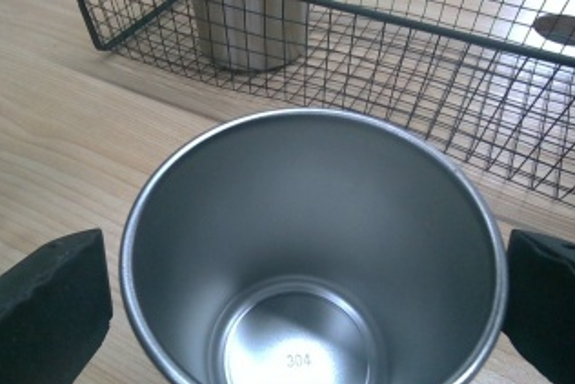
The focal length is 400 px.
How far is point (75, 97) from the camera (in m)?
0.290
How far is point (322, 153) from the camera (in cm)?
12.5
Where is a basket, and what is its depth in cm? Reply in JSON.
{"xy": [444, 59], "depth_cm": 30.0}
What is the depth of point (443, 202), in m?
0.107
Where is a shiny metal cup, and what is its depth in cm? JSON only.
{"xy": [313, 261], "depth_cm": 15.6}
